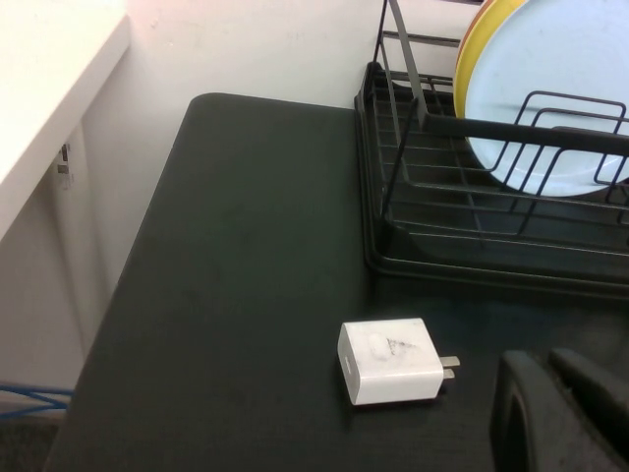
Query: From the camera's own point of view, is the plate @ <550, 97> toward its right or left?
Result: right
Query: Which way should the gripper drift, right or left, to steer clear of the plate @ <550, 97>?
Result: left
